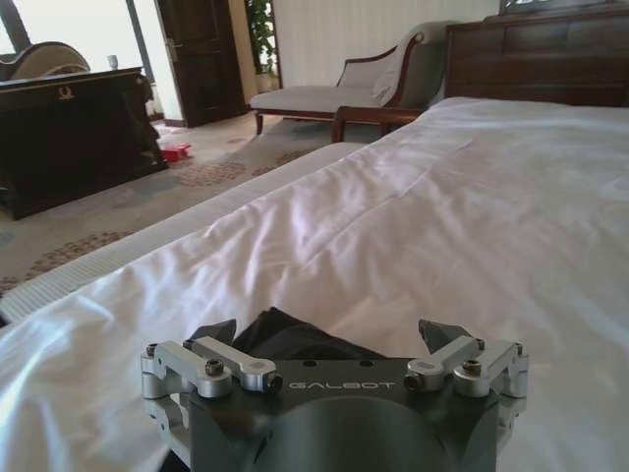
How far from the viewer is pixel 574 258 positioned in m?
0.519

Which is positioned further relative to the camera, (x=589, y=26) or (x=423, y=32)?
(x=423, y=32)

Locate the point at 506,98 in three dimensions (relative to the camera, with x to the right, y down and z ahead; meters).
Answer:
(1.328, -0.946, 2.576)

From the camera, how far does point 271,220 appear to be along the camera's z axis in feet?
2.364

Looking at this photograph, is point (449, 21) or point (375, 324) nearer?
point (375, 324)

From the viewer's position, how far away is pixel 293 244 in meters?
0.628

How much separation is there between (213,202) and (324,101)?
235.6 centimetres

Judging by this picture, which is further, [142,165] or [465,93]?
[142,165]

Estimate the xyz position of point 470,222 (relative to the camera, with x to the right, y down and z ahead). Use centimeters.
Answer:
(26.3, -2.7, 63.0)

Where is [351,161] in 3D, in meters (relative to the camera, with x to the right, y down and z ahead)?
(0.108, -0.201, 1.004)

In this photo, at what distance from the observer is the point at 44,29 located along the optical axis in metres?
3.909

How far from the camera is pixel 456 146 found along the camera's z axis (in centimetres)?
96.8

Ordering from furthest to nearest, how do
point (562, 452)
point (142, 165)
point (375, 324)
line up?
1. point (142, 165)
2. point (375, 324)
3. point (562, 452)

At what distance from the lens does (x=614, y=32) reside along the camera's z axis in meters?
2.188

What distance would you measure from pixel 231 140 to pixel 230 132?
0.366m

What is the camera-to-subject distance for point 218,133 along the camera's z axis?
13.890 ft

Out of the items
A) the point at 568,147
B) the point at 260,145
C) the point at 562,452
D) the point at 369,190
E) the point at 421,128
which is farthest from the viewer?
the point at 260,145

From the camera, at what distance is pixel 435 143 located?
1016 mm

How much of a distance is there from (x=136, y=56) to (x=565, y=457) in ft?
17.779

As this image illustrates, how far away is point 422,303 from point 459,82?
2802 millimetres

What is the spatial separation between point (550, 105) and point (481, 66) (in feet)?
5.520

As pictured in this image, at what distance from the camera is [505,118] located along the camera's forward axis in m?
1.147

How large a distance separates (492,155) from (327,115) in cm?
264.5
